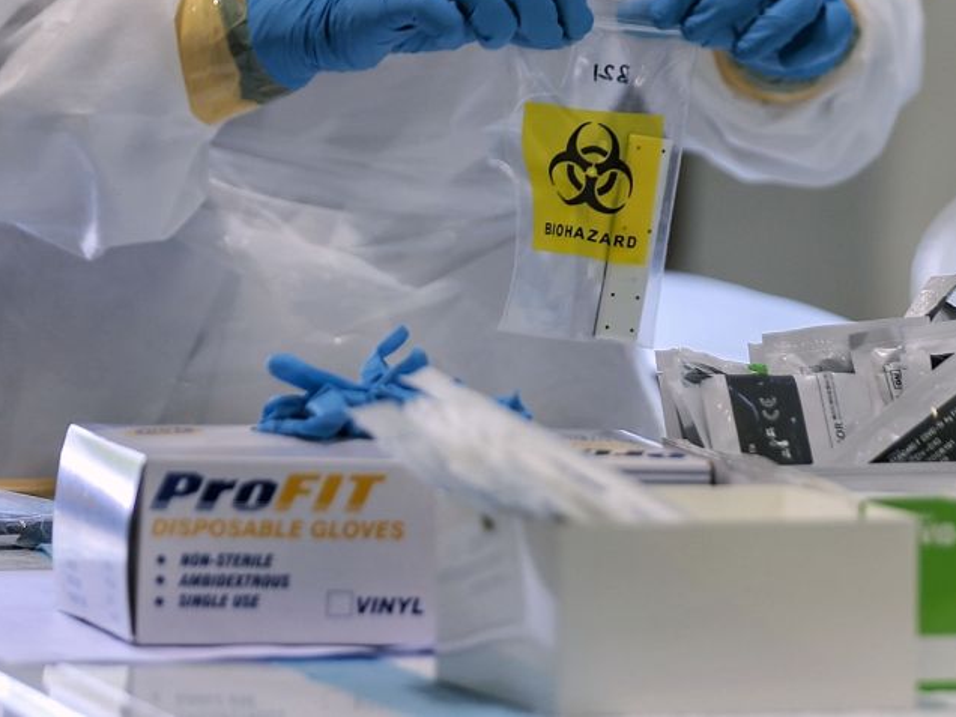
Would the yellow biohazard label @ (592,181) be more than 3.5 metres from the camera in this shot? nope
Judging from the image, how far is the spot at (705,537) from the sealed sachet @ (595,178)? (Unit: m) A rough figure will do. Use a full sentence. Between the spot at (705,537) and the sealed sachet @ (595,178), the distance is 0.4 metres.
Please report the distance between the lens and the sealed sachet @ (595,178). (Unit: m) A rough figure will do. Use a full sentence. In this image, the depth of the sealed sachet @ (595,178) is roughly 1.4 metres.
Check whether the distance from the camera to the blue nitrile glove @ (414,0) exceeds 1 metre. yep
